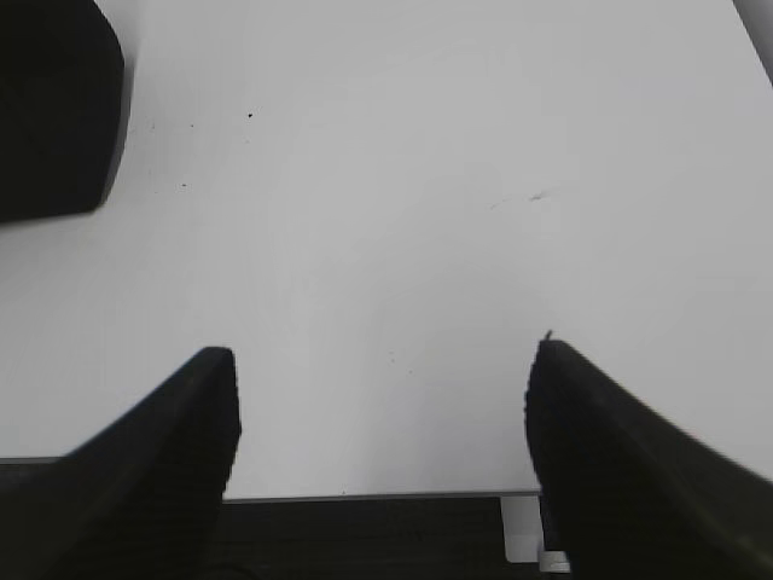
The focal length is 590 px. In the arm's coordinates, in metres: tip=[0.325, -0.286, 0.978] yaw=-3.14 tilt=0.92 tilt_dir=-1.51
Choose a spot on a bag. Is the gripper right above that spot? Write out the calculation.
Bag: at (54, 109)
Going straight down, the gripper lands at: (421, 562)
Error right in the image ≈ -0.216 m
Error up in the image ≈ 0.236 m
Image right, in the arm's axes = (cos(yaw), sin(yaw)) = (cos(-3.14), sin(-3.14)) = (-1.000, -0.002)
Image up, in the arm's axes = (-sin(yaw), cos(yaw)) = (0.002, -1.000)
Move = error right × image right + error up × image up = -0.216 × (-1.000, -0.002) + 0.236 × (0.002, -1.000) = (0.216, -0.236) m
New position = tip + move = (0.325, -0.286) + (0.216, -0.236) = (0.541, -0.522) m
Length of the move = √(0.216² + (-0.236)²) = 0.320 m
Lined up (within 0.02 m)? 0.320 ≥ 0.02, so no
